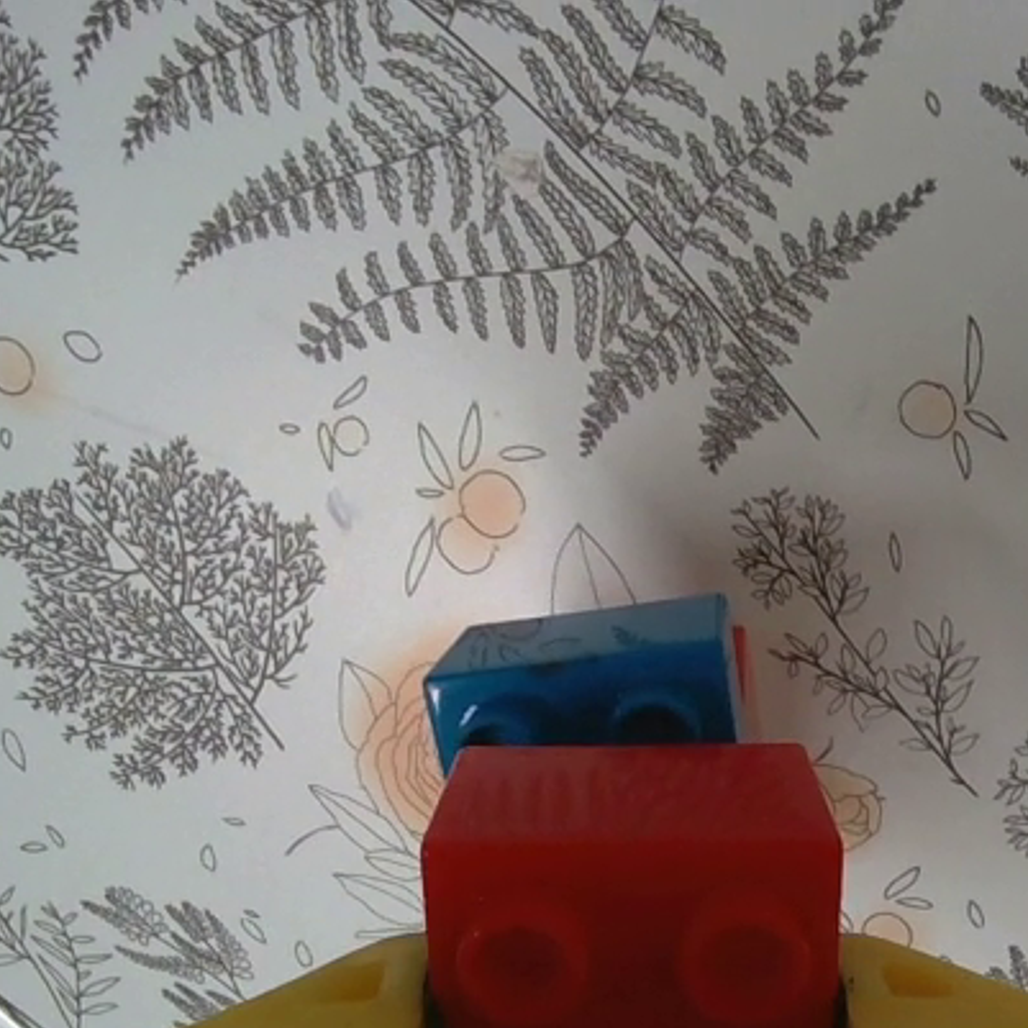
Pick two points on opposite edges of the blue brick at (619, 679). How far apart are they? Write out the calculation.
Real size ≈ 3.3 cm
Endpoints: (427, 702), (735, 666)
Apparent size = sqrt((735 - 427)^2 + (702 - 666)^2) = 310 px
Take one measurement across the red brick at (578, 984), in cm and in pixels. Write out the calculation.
Real size ≈ 3.2 cm
Endpoints: (429, 984), (839, 984)
Apparent size = 839 - 429 = 410 px
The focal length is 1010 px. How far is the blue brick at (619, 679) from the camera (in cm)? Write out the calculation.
Depth = focal length * real size / apparent size = 1010 * 3.3 / 310 = 10.8 cm
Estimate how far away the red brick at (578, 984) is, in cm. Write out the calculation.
Depth = focal length * real size / apparent size = 1010 * 3.2 / 410 = 7.9 cm
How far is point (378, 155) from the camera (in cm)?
14.4
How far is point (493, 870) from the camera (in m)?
0.077
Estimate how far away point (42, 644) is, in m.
0.173
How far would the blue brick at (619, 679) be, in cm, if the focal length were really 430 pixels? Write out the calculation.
Depth = focal length * real size / apparent size = 430 * 3.3 / 310 = 4.6 cm
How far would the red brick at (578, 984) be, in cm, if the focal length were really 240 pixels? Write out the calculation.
Depth = focal length * real size / apparent size = 240 * 3.2 / 410 = 1.9 cm
